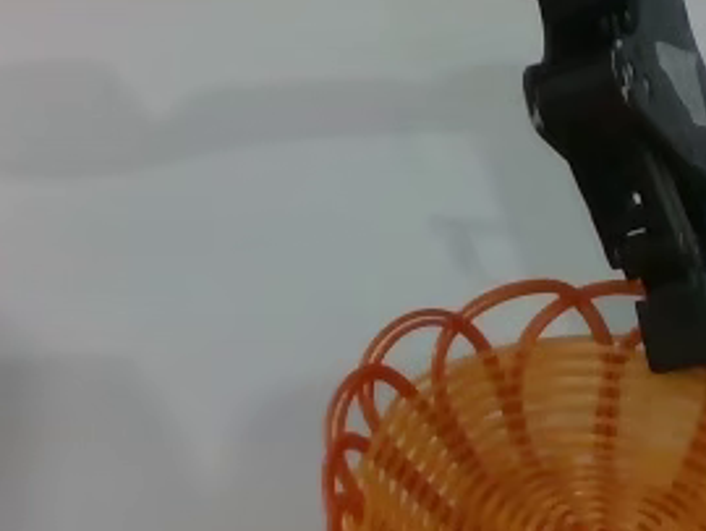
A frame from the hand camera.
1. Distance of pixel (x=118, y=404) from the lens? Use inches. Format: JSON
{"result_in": 17.8}
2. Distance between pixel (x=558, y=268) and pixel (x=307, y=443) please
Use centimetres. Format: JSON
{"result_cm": 14.2}
